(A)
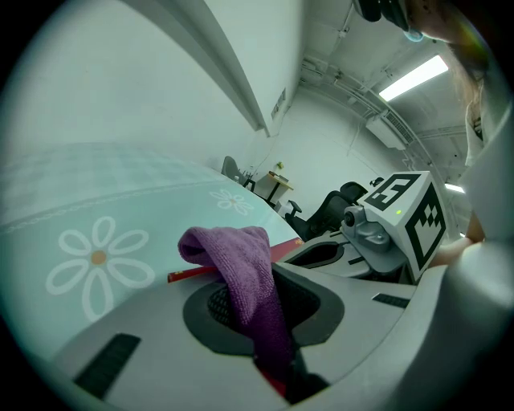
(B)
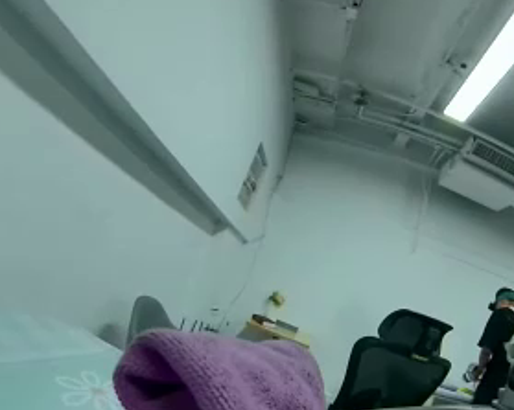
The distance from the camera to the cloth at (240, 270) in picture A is 6.4 centimeters.
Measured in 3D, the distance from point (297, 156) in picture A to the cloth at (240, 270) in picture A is 281.6 centimeters.
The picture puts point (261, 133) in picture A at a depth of 210.8 centimeters.
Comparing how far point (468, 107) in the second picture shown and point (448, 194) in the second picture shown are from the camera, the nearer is point (468, 107) in the second picture shown.
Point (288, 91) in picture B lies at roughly 267.2 centimeters from the camera.
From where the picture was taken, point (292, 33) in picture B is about 222.8 centimeters away.
